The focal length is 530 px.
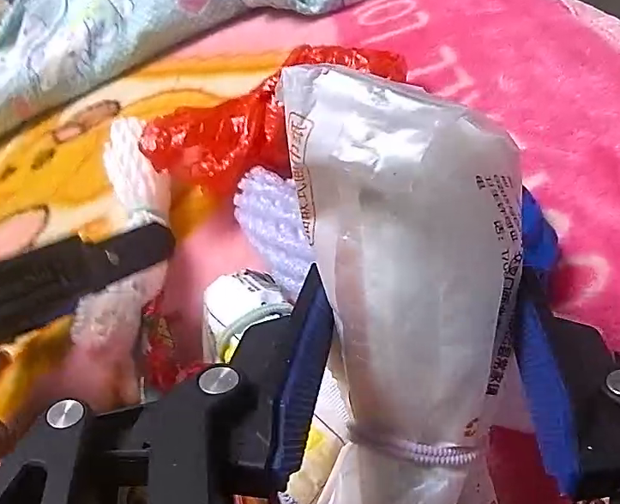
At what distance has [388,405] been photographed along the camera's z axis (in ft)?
0.358

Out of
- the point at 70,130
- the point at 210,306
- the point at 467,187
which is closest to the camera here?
the point at 467,187

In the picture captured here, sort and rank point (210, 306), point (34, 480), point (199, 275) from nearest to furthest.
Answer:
point (34, 480), point (210, 306), point (199, 275)

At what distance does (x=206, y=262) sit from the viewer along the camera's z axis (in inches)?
10.50

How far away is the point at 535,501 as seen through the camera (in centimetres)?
14.1

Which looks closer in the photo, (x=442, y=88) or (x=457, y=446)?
(x=457, y=446)

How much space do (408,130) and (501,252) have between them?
3.1 cm

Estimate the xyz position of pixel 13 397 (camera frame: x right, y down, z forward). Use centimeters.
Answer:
(-16.6, 8.6, 25.0)

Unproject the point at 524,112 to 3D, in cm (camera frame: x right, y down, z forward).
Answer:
(11.3, -7.2, 25.4)

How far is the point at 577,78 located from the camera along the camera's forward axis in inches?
10.03

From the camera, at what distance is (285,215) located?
0.663 feet

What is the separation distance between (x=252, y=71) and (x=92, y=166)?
0.144 metres

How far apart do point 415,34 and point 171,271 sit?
0.229m

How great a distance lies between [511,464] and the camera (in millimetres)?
152

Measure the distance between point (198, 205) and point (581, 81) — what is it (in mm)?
228

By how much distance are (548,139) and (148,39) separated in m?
0.378

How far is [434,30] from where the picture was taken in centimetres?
33.7

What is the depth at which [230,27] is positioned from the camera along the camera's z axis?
45.9 centimetres

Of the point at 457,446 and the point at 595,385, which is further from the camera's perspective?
the point at 457,446

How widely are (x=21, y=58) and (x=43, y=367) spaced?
379 millimetres

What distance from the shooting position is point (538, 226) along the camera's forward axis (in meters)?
0.181

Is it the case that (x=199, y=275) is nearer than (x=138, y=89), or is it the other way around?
(x=199, y=275)

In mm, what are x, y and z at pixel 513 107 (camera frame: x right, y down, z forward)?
(108, -76, 260)
